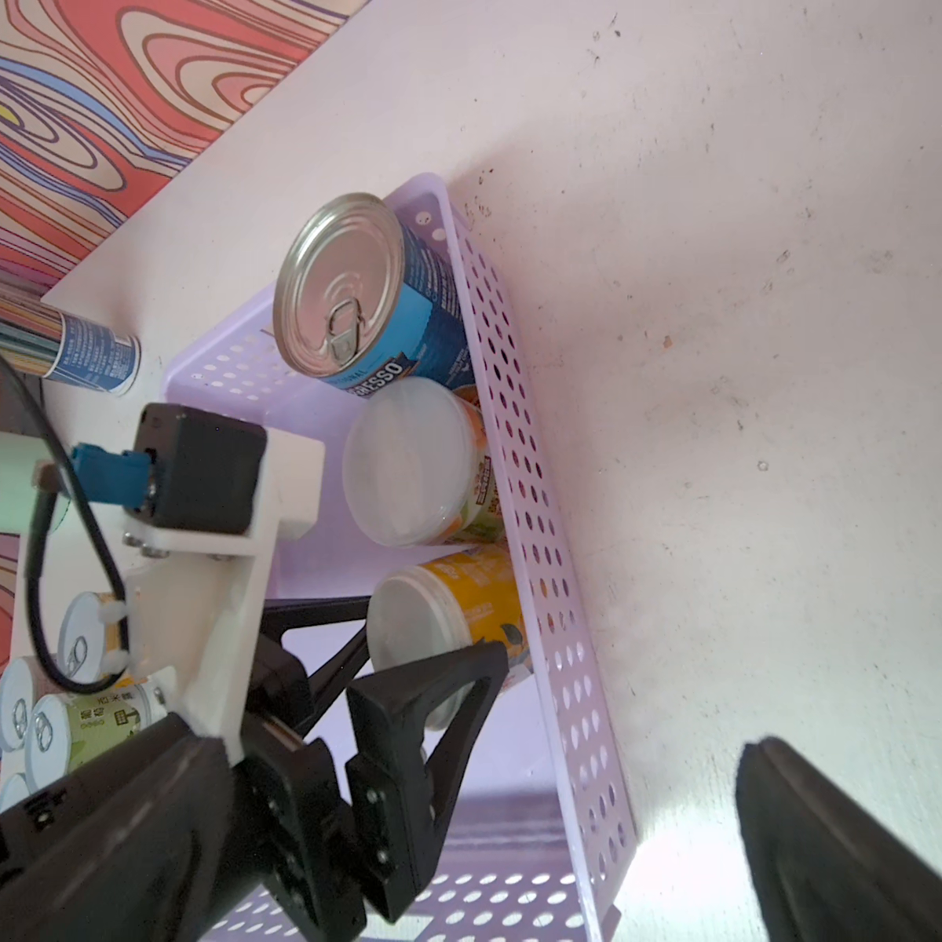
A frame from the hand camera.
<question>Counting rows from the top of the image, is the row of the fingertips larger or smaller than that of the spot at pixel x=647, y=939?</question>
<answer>smaller</answer>
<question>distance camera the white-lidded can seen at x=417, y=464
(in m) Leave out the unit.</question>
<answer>0.248</answer>
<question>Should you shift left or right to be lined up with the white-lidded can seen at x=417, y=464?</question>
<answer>left</answer>
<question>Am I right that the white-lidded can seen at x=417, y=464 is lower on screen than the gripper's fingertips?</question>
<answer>no</answer>
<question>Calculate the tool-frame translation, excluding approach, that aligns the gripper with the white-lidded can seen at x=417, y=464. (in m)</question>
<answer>0.037 to the left, 0.020 down</answer>
